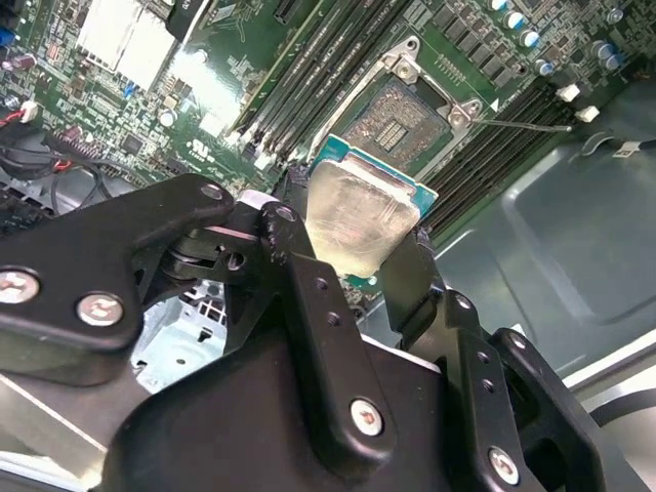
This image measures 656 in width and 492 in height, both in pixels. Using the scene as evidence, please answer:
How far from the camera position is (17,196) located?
260mm

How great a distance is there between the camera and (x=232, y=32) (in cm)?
23.2

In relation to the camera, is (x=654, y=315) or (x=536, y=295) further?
(x=536, y=295)

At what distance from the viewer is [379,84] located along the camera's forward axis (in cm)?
24.5

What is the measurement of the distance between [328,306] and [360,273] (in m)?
0.08

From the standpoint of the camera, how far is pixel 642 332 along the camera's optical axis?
0.16 metres

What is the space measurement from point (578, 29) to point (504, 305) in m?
0.16

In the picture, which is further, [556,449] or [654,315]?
[654,315]

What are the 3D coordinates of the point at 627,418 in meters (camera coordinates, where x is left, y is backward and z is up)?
(-0.224, -0.299, -0.130)

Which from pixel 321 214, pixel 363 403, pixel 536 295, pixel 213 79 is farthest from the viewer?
pixel 213 79

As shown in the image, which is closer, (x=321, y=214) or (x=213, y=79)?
(x=321, y=214)

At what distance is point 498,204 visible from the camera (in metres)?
0.29

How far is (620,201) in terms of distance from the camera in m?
0.21

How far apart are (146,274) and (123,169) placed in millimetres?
230

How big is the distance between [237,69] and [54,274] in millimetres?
213

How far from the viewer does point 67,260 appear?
2.55 inches

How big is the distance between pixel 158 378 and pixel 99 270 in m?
0.25

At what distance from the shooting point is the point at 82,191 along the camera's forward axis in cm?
29.3

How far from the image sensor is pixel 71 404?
0.183 feet

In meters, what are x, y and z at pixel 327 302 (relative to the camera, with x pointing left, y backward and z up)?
(0.000, -0.083, -0.012)

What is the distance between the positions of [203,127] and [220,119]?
0.044ft

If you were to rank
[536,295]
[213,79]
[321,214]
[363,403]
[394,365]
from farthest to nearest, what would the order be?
[213,79] > [536,295] > [321,214] > [394,365] > [363,403]

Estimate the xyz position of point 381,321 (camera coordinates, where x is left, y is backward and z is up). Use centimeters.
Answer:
(-4.5, -33.0, -6.2)
